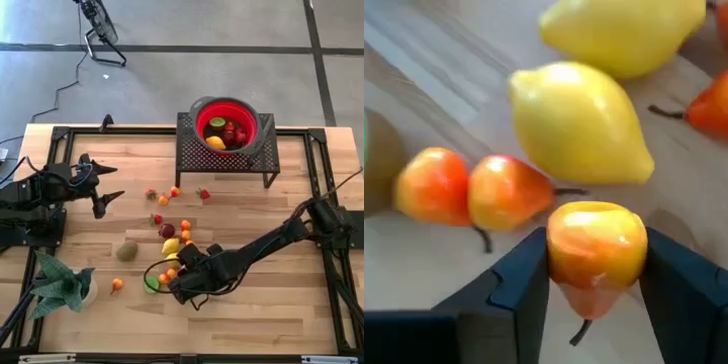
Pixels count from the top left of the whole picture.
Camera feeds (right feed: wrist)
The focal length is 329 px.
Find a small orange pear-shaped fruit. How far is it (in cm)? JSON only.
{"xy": [596, 248], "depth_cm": 8.7}
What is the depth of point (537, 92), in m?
0.115
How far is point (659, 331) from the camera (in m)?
0.085
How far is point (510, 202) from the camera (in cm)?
12.6
